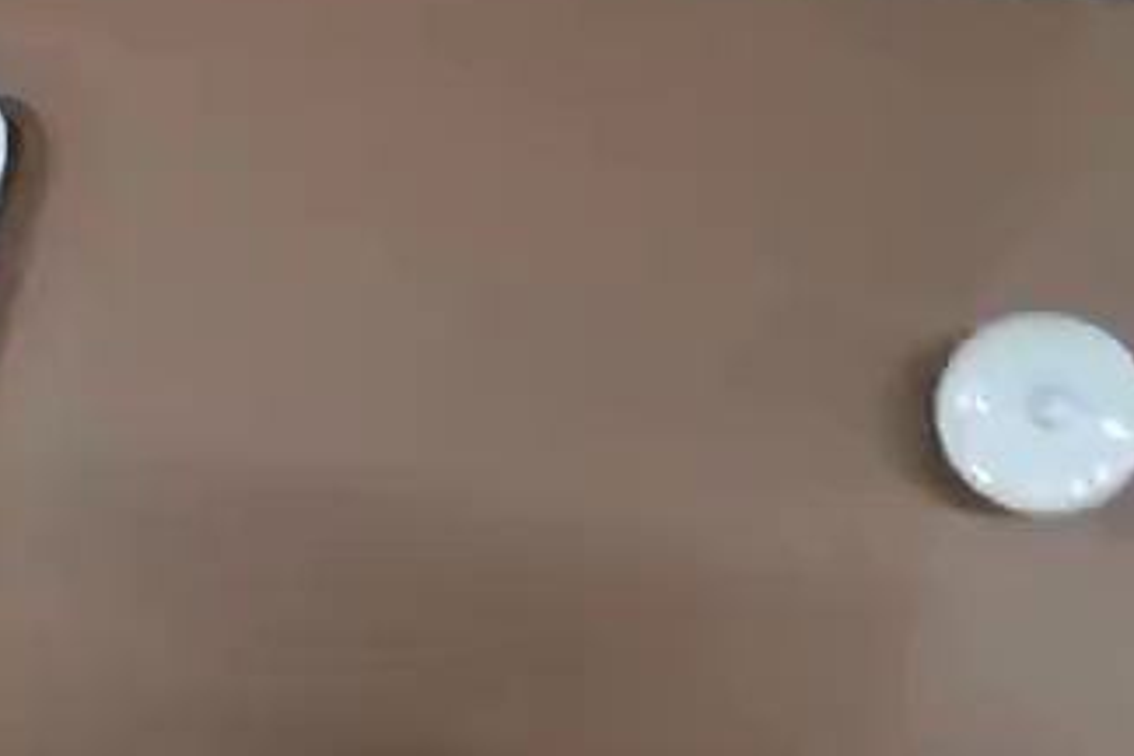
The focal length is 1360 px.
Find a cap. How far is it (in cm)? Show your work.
Pixel: (1044, 414)
Opposite edges: (1044, 313), (1044, 516)
Apparent size = 516 − 313 = 203 px
True size ≈ 5.2 cm
Depth = focal length × true size ÷ apparent size = 1360 × 5.2 ÷ 203 = 34.8 cm
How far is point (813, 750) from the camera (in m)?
0.386
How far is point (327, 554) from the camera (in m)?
0.439
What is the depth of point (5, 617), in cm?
47.1
